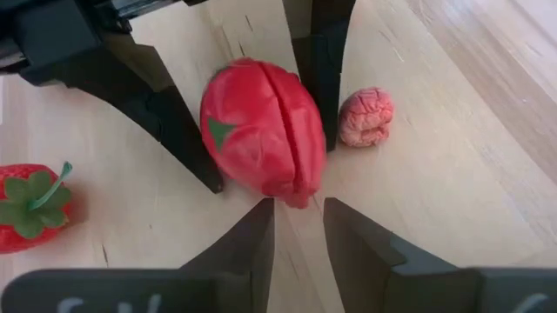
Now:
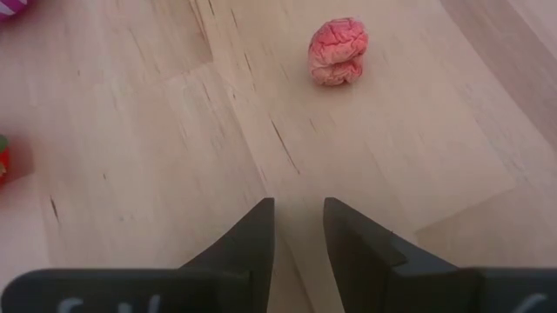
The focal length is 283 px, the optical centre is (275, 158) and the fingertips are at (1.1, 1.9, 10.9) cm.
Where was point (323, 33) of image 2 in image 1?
[353, 104]
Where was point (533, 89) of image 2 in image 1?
[555, 153]
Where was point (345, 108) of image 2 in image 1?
[370, 166]
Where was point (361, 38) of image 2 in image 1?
[388, 108]
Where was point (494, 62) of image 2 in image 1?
[514, 126]
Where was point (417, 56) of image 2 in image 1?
[440, 120]
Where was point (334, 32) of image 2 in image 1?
[363, 103]
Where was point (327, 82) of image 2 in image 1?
[356, 145]
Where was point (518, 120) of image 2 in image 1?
[542, 183]
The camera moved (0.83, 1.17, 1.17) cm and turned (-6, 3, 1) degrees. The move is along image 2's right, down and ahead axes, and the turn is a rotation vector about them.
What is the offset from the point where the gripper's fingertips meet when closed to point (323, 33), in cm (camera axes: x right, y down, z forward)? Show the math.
Match in image 1: (353, 104)
Lens distortion: small
With the camera's turn undone = (353, 104) rotated by (6, -3, -1) degrees = (338, 72)
Shift in y = 72 − 33 = 39 px
Pixels from centre = 72 − 158 = -86 px
Depth = (focal length × move down − pixels from centre × move ahead) / shift = (283 × 1.17 − (-86) × 1.17) / 39 = (331.11 − (-100.62)) / 39 = 431.73 / 39 = 11.1 cm
Right of the camera = (x − centre x) × depth / focal length = (323 − 275) × 11.1 / 283 = 1.9 cm
Down from the camera = (y − centre y) × depth / focal length = (33 − 158) × 11.1 / 283 = -4.9 cm
From the fingertips = (right, down, depth) − fingertips = (1.9, -4.9, 11.1) − (1.1, 1.9, 10.9) = (0.8, -6.8, 0.2) cm
Between the fingers? no
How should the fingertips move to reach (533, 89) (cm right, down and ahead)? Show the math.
Match in image 1: (555, 153)
Lens distortion: small
With the camera's turn undone = (555, 153) rotated by (6, -3, -1) degrees = (529, 120)
Shift in y = 120 − 89 = 31 px
Pixels from centre = 120 − 158 = -38 px
Depth = (focal length × move down − pixels from centre × move ahead) / shift = (283 × 1.17 − (-38) × 1.17) / 31 = (331.11 − (-44.46)) / 31 = 375.57 / 31 = 12.1 cm
Right of the camera = (x − centre x) × depth / focal length = (533 − 275) × 12.1 / 283 = 11.0 cm
Down from the camera = (y − centre y) × depth / focal length = (89 − 158) × 12.1 / 283 = -3.0 cm
From the fingertips = (right, down, depth) − fingertips = (11.0, -3.0, 12.1) − (1.1, 1.9, 10.9) = (9.9, -4.9, 1.2) cm
Between the fingers? no
